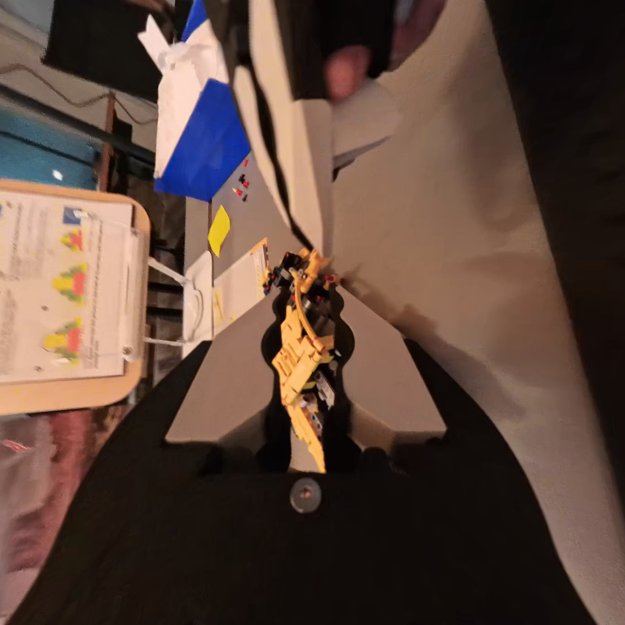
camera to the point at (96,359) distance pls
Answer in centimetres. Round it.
Roughly 39 centimetres
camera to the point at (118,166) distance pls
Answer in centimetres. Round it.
Roughly 174 centimetres
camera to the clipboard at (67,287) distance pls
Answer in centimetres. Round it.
Roughly 40 centimetres
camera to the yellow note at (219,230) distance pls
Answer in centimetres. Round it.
Roughly 51 centimetres
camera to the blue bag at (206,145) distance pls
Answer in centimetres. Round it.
Roughly 42 centimetres
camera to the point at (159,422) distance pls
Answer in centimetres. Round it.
Roughly 7 centimetres
